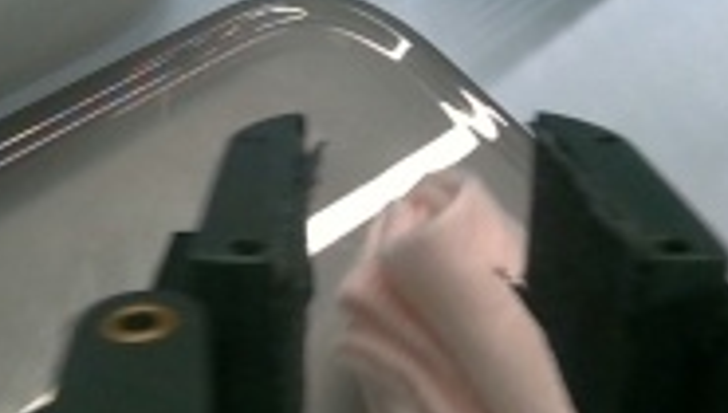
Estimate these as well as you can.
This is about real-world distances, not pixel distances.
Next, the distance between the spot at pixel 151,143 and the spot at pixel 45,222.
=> approximately 0.028 m
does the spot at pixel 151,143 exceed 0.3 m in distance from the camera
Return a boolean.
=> false
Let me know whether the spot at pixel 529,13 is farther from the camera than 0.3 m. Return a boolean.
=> false
